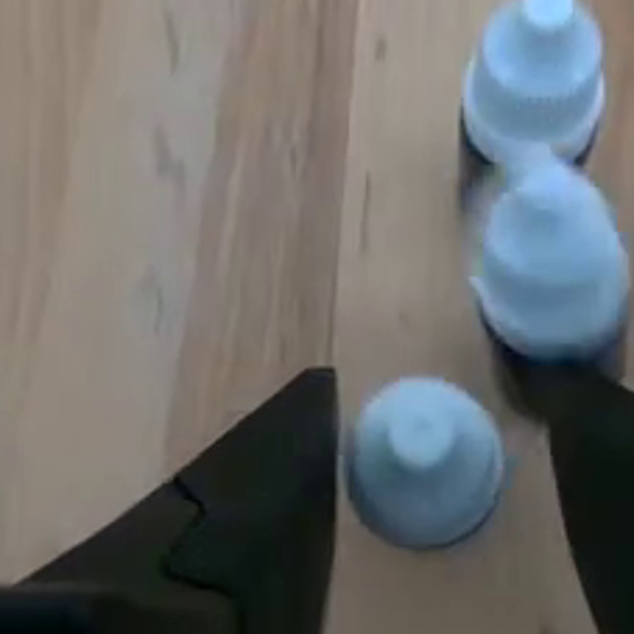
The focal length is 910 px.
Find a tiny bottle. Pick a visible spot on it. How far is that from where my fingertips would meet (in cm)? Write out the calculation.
Where the fingertips would meet: pixel (441, 402), depth ≈ 10.9 cm
Tiny bottle: pixel (532, 87), depth ≈ 10.7 cm
Ahead = object depth − fingertip depth = 10.7 − 10.9 = -0.2 cm
Right of the fingertips ≈ 1.0 cm
Down from the fingertips ≈ -3.7 cm
Distance = √(ahead² + right² + down²) = √((-0.2)² + 1.0² + (-3.7)²) = 3.8 cm
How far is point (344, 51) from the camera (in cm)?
15.5
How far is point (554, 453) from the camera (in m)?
0.105
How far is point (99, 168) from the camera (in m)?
0.151
